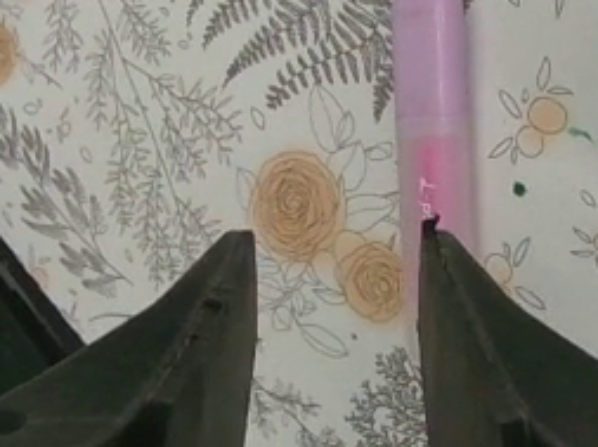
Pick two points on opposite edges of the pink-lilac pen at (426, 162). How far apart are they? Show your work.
True size ≈ 2.2 cm
Endpoints: (400, 164), (470, 161)
Size in the image = √((470 − 400)² + (164 − 161)²) = 70 px
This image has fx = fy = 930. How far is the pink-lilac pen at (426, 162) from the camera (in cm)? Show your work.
Depth = focal length × true size ÷ size in the image = 930 × 2.2 ÷ 70 = 29.2 cm
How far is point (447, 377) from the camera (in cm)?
10.5
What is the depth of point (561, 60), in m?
0.29
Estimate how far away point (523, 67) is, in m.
0.29
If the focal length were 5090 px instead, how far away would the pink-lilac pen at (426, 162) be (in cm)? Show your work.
Depth = focal length × true size ÷ size in the image = 5090 × 2.2 ÷ 70 = 160.0 cm
